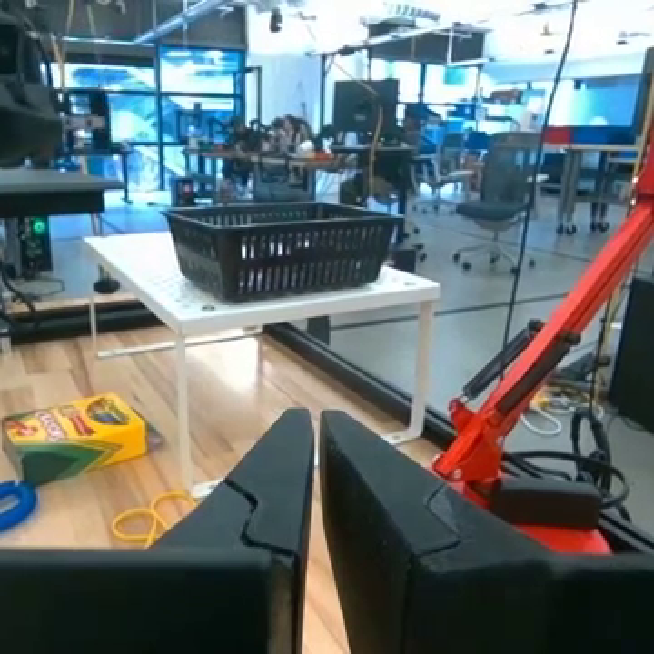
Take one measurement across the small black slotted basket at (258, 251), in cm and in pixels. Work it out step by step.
True size ≈ 15.8 cm
Edge pixels: (177, 256), (389, 245)
Apparent size = √((389 - 177)² + (256 - 245)²) = 212 px
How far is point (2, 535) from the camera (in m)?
0.38
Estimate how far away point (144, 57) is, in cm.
384.9
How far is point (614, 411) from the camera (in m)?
2.42
